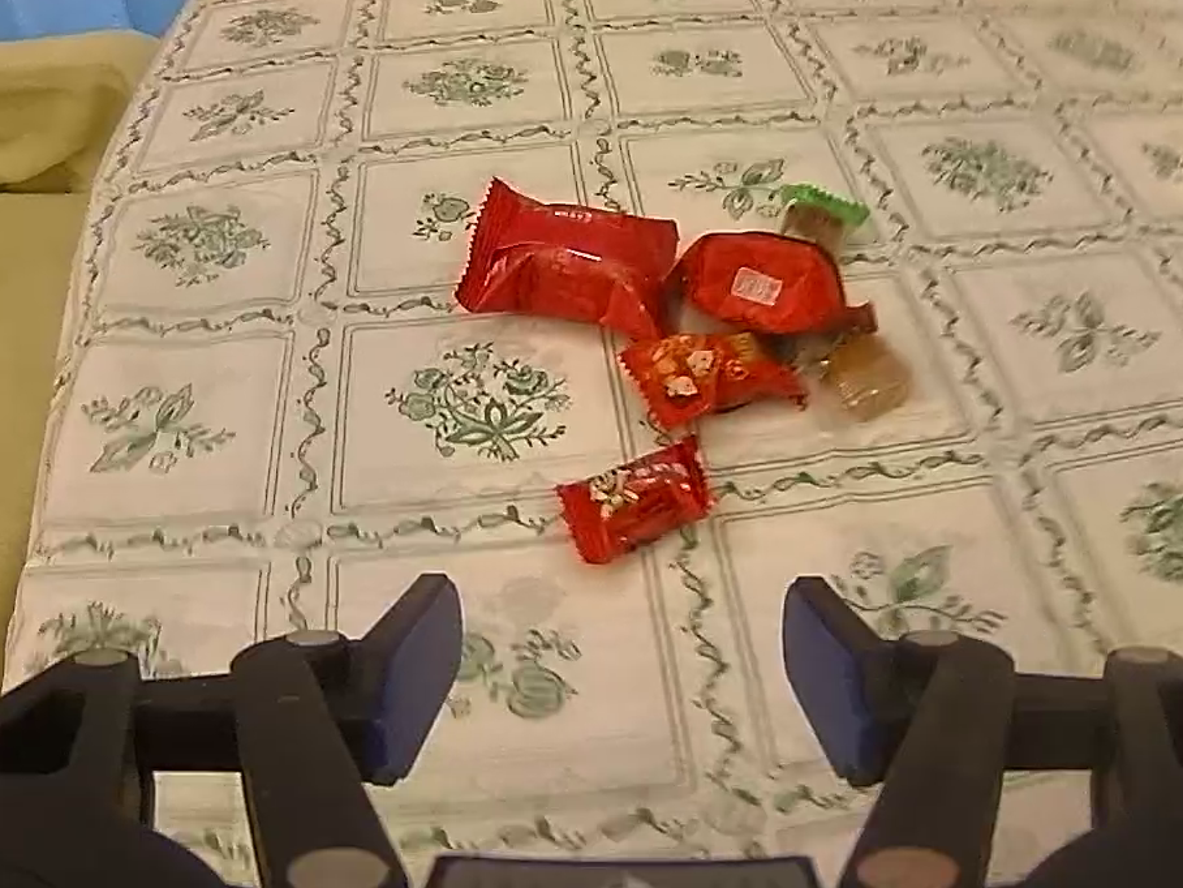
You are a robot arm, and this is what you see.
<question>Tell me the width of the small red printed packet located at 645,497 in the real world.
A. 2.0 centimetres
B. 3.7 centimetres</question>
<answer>A</answer>
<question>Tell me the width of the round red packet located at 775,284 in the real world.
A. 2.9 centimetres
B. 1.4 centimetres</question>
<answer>A</answer>
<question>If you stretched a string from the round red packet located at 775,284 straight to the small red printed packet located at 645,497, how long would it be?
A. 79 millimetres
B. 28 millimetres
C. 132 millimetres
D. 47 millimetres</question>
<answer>A</answer>
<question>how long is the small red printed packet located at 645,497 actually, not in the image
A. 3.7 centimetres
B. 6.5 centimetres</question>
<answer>A</answer>
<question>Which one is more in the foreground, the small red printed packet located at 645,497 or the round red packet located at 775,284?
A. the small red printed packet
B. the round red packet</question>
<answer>A</answer>
